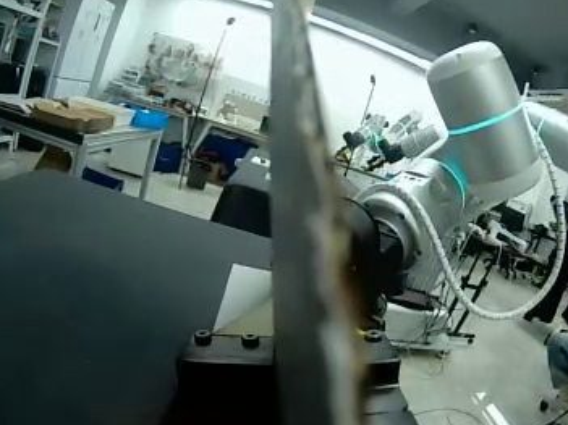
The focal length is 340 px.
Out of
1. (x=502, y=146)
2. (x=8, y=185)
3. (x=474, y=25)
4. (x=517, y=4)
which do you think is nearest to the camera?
(x=502, y=146)

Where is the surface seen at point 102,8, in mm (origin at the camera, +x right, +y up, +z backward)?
(-2172, 2359, -3071)

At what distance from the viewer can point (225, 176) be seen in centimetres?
404.9

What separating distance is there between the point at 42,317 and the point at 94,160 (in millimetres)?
3439

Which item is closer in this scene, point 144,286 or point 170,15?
point 144,286

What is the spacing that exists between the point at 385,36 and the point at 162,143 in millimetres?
3348

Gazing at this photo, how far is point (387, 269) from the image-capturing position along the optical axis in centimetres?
31.3

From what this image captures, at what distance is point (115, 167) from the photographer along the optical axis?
10.861 feet

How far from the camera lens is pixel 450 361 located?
5.851 ft

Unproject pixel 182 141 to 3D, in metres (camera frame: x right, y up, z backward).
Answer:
(-1.308, 0.897, -4.154)

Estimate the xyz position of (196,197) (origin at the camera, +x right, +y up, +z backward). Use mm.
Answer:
(-900, 142, -3434)

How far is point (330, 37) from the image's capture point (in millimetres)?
4438

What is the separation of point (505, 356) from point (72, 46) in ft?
16.047

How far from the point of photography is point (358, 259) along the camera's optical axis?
0.280 meters

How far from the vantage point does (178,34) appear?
4.197 m

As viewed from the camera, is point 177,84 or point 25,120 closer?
point 25,120

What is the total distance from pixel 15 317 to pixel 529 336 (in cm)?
337.3

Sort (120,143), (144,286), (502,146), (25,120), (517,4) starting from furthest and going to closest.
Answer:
(517,4), (120,143), (25,120), (144,286), (502,146)

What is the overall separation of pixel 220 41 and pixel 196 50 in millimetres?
373

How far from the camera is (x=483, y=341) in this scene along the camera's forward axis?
6.879 feet

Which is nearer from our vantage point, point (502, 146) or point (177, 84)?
point (502, 146)

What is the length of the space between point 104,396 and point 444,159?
456 mm

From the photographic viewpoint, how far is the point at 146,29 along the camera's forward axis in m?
4.085
